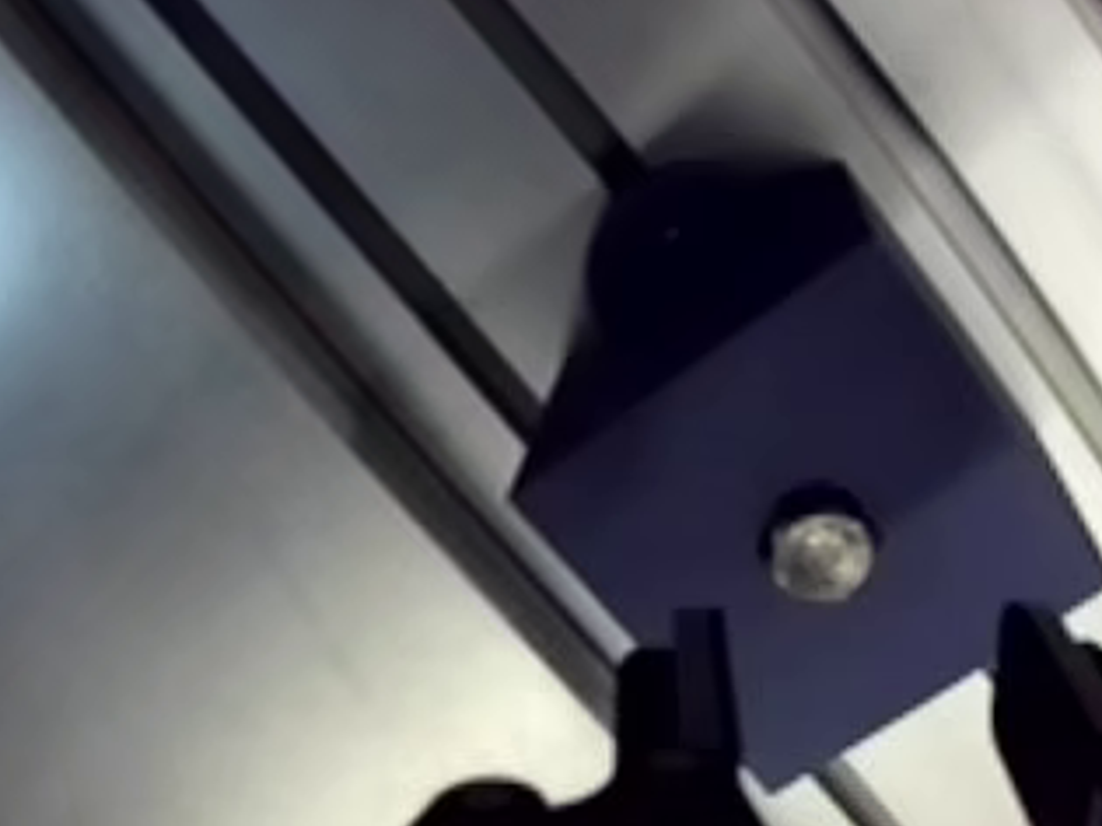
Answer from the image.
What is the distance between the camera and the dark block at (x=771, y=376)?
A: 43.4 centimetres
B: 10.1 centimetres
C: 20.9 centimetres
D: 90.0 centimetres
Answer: C
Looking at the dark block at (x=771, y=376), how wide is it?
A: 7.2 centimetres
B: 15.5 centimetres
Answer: A
